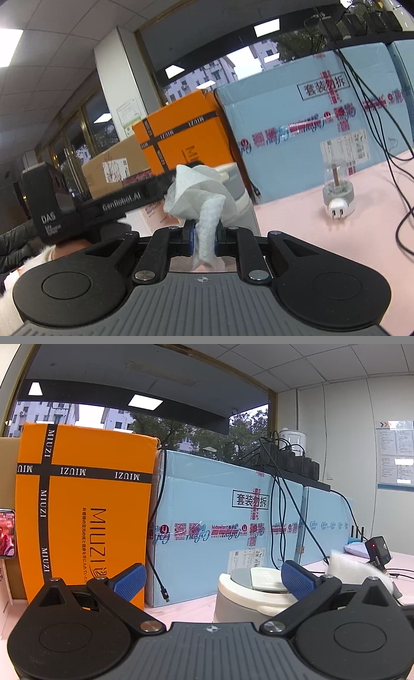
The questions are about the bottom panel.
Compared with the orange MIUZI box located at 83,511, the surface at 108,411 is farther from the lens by 9.8 ft.
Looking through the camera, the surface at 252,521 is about 1.7 ft away.
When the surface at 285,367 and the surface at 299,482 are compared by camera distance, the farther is the surface at 285,367.
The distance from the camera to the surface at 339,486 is 7.3 ft.
